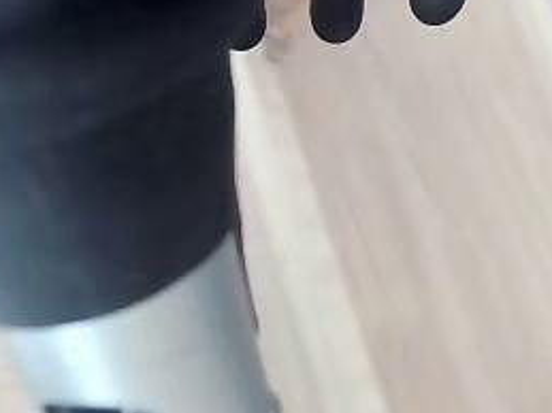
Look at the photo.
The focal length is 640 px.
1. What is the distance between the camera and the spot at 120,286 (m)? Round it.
0.06 meters
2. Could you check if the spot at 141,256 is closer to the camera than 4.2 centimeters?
Nope
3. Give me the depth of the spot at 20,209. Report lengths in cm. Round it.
5 centimeters
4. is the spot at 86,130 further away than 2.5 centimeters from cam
Yep
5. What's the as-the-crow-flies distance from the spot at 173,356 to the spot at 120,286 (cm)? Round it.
1 centimeter
